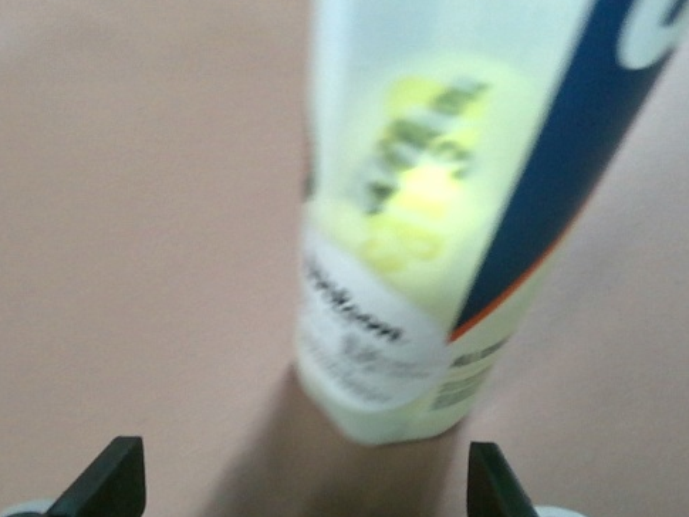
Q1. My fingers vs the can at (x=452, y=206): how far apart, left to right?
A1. Close to 3.2 cm right.

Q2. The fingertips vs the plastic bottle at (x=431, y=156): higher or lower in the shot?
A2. The fingertips are lower in the shot.

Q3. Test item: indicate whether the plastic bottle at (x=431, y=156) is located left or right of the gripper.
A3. Right!

